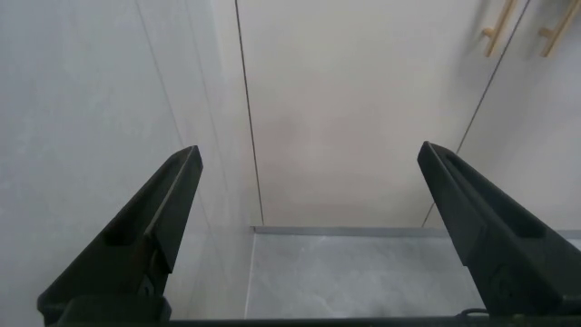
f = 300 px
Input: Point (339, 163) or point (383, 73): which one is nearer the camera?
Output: Point (383, 73).
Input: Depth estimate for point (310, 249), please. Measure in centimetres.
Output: 80.9 cm.
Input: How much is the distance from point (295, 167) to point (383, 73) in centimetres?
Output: 25.0 cm.
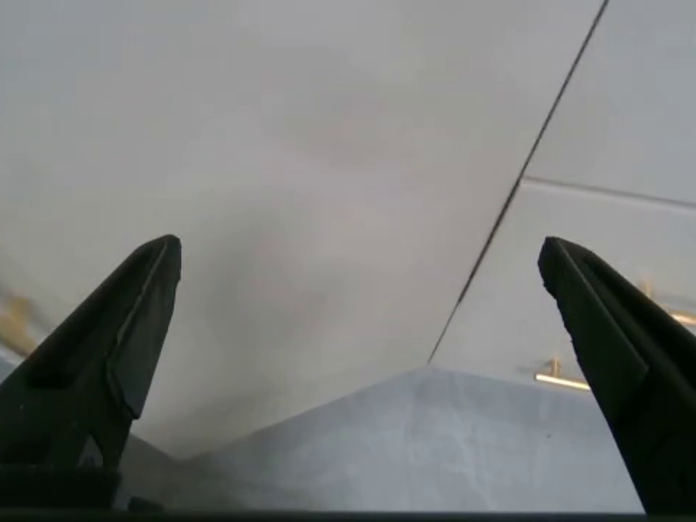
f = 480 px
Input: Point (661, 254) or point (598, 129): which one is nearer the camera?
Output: Point (598, 129).
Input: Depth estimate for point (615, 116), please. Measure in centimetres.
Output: 33.3 cm.
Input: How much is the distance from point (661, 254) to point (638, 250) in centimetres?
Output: 2.2 cm.
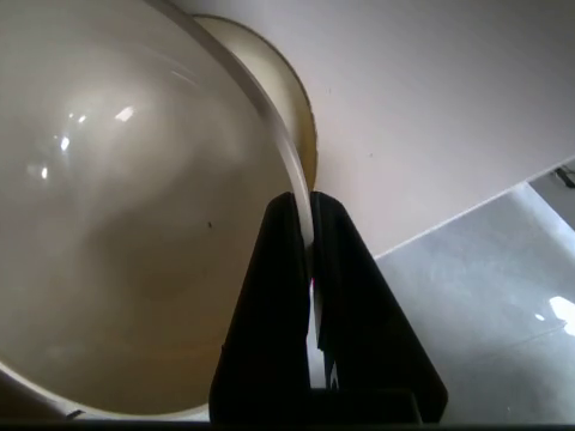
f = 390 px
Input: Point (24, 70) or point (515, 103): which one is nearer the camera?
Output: Point (24, 70).
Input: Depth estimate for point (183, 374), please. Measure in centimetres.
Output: 14.7 cm.
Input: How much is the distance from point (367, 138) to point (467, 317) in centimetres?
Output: 45.6 cm.
